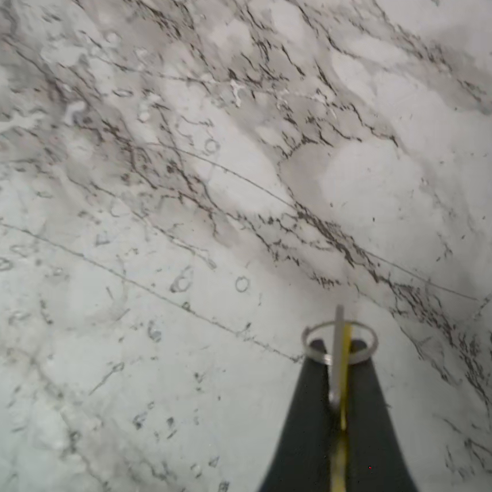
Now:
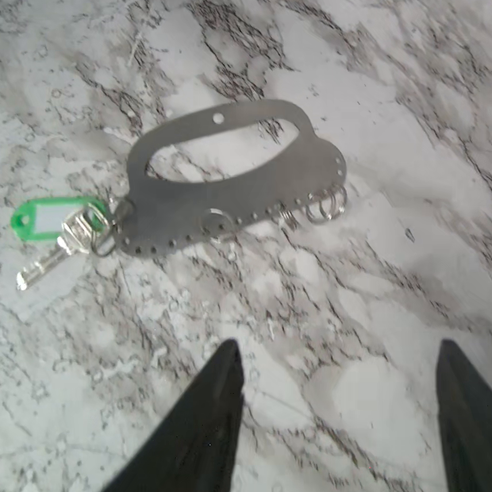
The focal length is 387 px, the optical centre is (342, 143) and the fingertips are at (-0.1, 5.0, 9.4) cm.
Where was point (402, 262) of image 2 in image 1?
[421, 28]
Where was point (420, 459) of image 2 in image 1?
[437, 264]
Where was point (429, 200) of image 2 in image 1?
out of view
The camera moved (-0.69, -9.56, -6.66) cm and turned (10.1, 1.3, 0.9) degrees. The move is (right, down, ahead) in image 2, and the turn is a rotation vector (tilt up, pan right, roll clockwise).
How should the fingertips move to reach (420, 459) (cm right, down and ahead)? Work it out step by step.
Same point in image 1: (437, 264)
Lens distortion: small, but non-square pixels can throw off triangulation
Depth ≈ 22.6 cm
Right of the camera ≈ 4.6 cm
Down from the camera ≈ 17.4 cm
Offset = (right, down, depth) − fingertips = (4.6, 17.4, 22.6) − (-0.1, 5.0, 9.4) = (4.7, 12.4, 13.2) cm
Between the fingers? no
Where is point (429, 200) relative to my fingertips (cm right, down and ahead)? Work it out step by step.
Same point in image 1: out of view, so can't triangulate
Depth ≈ 28.4 cm
Right of the camera ≈ 6.4 cm
Down from the camera ≈ 4.0 cm
Offset = (right, down, depth) − fingertips = (6.4, 4.0, 28.4) − (-0.1, 5.0, 9.4) = (6.5, -1.0, 19.0) cm
Between the fingers? no
